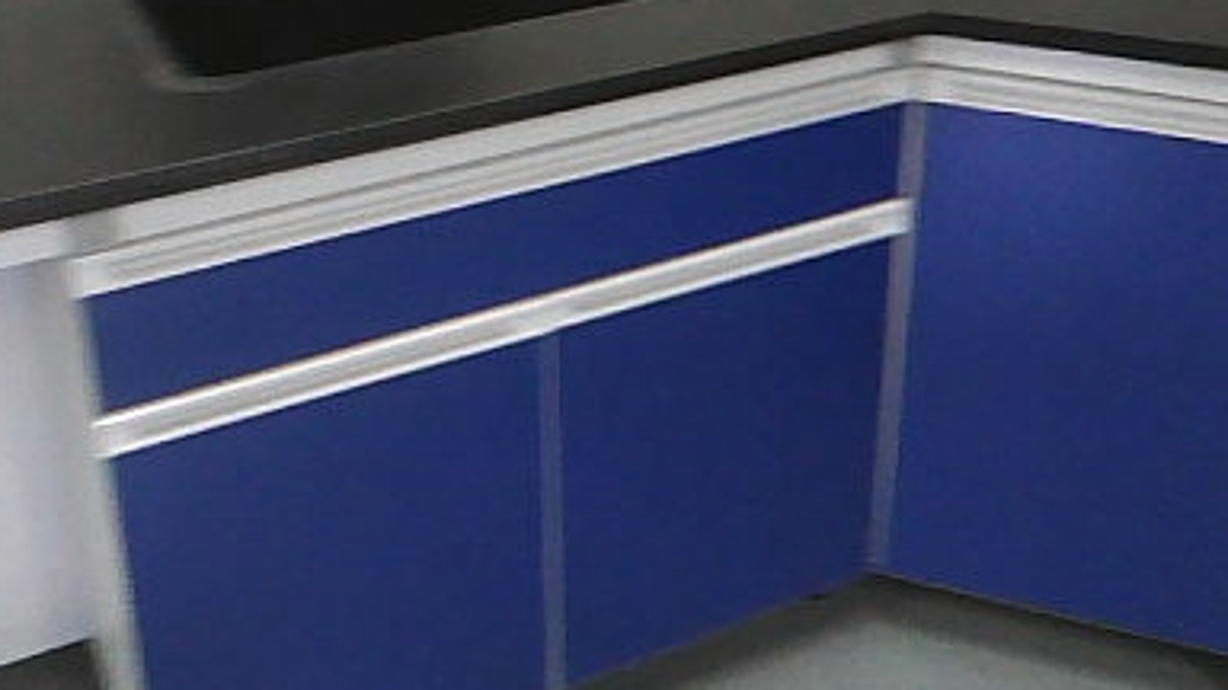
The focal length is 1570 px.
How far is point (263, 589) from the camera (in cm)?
137.2
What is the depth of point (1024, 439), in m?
1.61
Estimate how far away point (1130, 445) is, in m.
1.58
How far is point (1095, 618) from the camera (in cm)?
170.6
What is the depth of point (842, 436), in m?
1.64
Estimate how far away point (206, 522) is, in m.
1.32
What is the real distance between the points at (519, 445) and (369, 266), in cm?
26.6
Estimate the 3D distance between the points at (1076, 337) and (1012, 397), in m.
0.09
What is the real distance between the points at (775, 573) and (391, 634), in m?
0.44
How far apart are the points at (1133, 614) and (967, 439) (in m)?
0.27
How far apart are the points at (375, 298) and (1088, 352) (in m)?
0.73
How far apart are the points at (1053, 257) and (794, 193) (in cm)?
26.7
